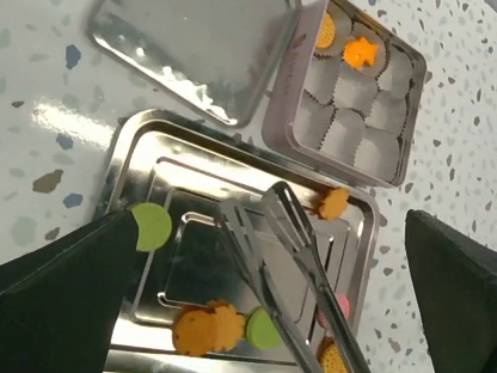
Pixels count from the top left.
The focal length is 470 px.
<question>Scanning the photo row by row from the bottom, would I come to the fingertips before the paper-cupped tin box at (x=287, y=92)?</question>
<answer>Yes.</answer>
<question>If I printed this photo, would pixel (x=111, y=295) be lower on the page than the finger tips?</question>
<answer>Yes.</answer>
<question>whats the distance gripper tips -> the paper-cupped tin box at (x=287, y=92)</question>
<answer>36.3 cm.</answer>
